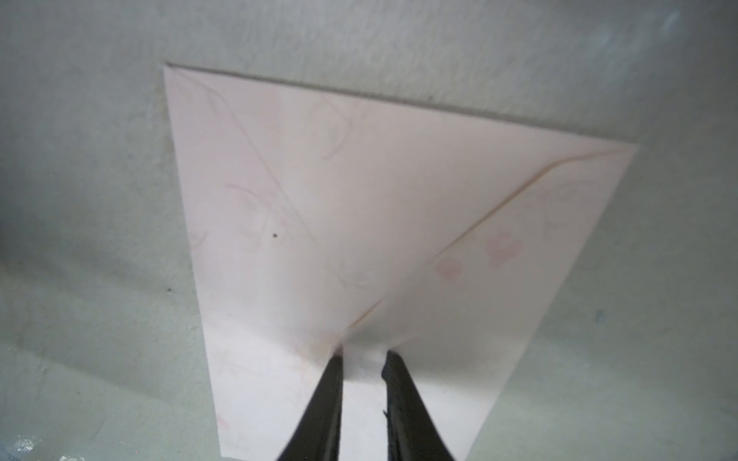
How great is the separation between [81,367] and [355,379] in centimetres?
11.4

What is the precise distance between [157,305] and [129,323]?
0.017m

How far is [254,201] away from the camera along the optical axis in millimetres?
67

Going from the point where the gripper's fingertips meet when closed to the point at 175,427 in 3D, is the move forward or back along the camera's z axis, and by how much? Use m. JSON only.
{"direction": "forward", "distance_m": 0.023}

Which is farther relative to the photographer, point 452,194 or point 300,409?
point 300,409

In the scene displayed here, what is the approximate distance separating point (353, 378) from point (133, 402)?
0.339 feet

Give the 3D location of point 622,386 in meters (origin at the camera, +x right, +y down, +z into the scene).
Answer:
(0.079, 0.046, 0.079)

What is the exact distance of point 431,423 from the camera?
0.065 metres

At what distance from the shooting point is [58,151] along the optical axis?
2.61 inches

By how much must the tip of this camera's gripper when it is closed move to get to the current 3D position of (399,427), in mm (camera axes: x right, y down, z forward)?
(10, -1, -26)

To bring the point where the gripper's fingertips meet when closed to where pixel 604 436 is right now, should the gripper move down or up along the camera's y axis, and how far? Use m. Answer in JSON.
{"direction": "down", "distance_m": 0.017}

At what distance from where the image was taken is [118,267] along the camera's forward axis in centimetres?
8.1

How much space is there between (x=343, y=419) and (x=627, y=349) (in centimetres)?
9.3

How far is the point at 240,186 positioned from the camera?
66 mm

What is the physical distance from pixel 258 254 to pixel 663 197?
97 millimetres

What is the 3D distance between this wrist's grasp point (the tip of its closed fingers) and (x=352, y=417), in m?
0.017

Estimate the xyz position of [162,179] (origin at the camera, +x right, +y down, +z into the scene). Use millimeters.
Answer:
(-53, -12, 67)

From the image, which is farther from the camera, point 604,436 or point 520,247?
point 604,436

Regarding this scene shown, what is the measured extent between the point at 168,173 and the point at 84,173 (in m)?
0.024

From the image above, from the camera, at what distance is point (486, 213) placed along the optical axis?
62mm

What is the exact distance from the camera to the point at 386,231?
0.217ft

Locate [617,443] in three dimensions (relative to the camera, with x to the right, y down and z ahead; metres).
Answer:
(0.089, 0.071, 0.091)

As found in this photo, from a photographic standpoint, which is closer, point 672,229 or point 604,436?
point 672,229

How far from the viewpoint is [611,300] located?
0.067 m

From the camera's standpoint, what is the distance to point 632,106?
5.0 cm
